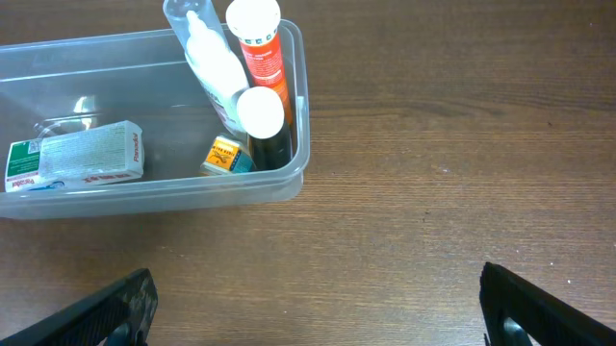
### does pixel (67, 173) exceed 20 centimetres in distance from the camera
Yes.

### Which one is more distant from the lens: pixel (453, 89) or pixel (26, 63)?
Pixel (453, 89).

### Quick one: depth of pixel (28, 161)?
Around 29.6 centimetres.

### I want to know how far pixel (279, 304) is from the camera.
Around 27.3 centimetres.

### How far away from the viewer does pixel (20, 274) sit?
Around 29.5 centimetres.

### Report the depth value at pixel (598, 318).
Around 25.3 centimetres.

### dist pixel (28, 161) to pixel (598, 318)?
Around 52.2 centimetres.

